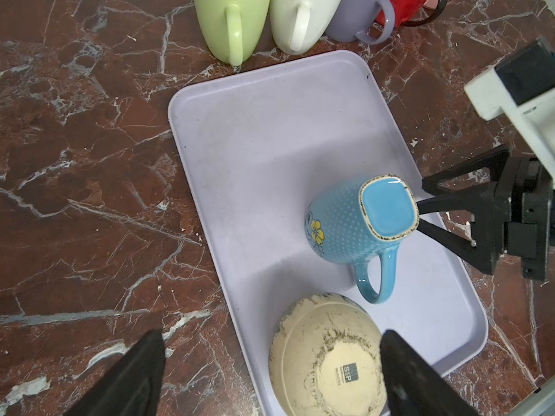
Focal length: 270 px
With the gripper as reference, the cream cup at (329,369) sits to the right.
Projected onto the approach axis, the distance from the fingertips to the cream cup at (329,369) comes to 57 millimetres.
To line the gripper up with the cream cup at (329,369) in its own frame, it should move 40 millimetres to the right and 103 millimetres down.
